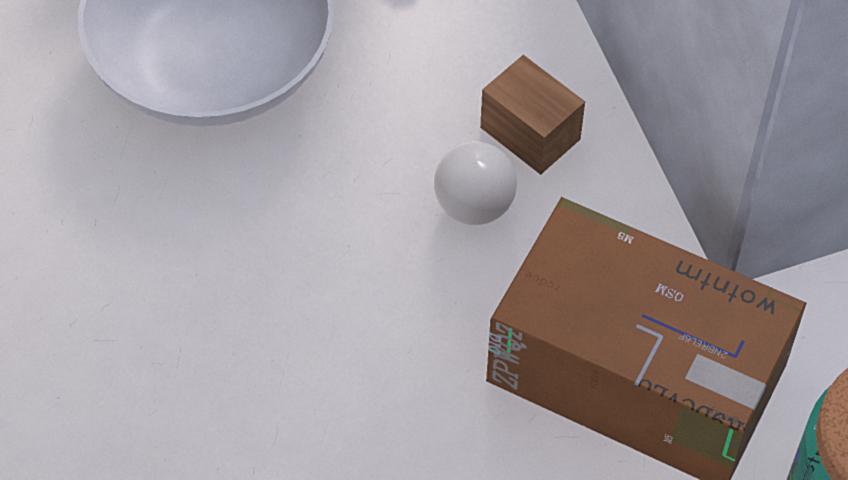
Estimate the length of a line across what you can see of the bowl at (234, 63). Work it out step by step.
True span ~ 11.8 cm
Edge pixels: (90, 63), (317, 63)
Span in the image = 317 - 90 = 227 px
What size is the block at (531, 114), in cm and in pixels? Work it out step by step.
True span ~ 5.6 cm
Edge pixels: (491, 82), (572, 146)
Span in the image = sqrt((572 - 491)**2 + (146 - 82)**2) = 103 px
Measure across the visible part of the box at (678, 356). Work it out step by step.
True span ~ 13.3 cm
Edge pixels: (513, 281), (769, 398)
Span in the image = sqrt((769 - 513)**2 + (398 - 281)**2) = 281 px
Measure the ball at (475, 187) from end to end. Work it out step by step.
True span ~ 4.2 cm
Edge pixels: (475, 142), (475, 224)
Span in the image = 224 - 142 = 82 px
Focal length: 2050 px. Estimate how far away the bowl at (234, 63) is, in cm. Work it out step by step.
Distance from the camera = focal length * true span / span in the image = 2050 * 11.8 / 227 = 106.6 cm
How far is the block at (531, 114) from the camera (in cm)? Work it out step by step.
Distance from the camera = focal length * true span / span in the image = 2050 * 5.6 / 103 = 111.5 cm
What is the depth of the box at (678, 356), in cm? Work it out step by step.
Distance from the camera = focal length * true span / span in the image = 2050 * 13.3 / 281 = 97.0 cm
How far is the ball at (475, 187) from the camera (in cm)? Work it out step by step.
Distance from the camera = focal length * true span / span in the image = 2050 * 4.2 / 82 = 105.0 cm
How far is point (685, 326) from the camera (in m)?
0.959
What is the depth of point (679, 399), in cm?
93.9
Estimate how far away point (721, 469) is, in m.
0.968
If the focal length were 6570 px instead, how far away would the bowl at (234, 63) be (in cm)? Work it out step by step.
Distance from the camera = focal length * true span / span in the image = 6570 * 11.8 / 227 = 341.5 cm
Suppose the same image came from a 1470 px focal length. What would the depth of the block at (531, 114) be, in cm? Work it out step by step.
Distance from the camera = focal length * true span / span in the image = 1470 * 5.6 / 103 = 79.9 cm
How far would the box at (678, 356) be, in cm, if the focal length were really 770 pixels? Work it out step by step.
Distance from the camera = focal length * true span / span in the image = 770 * 13.3 / 281 = 36.4 cm
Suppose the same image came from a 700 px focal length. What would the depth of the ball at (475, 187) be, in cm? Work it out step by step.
Distance from the camera = focal length * true span / span in the image = 700 * 4.2 / 82 = 35.9 cm
